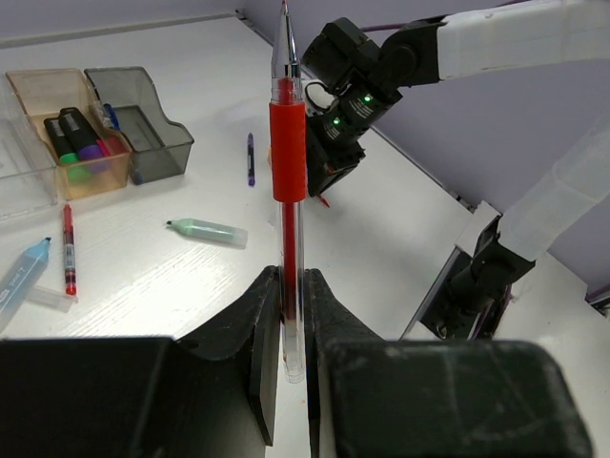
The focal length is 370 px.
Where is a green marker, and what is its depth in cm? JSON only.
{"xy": [192, 228], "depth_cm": 47.0}
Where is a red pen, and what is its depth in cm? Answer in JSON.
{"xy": [69, 224], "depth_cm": 41.3}
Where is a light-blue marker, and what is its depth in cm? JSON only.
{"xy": [29, 267], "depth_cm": 36.8}
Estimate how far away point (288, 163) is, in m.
0.108
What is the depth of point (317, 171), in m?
0.559
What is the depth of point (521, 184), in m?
0.738
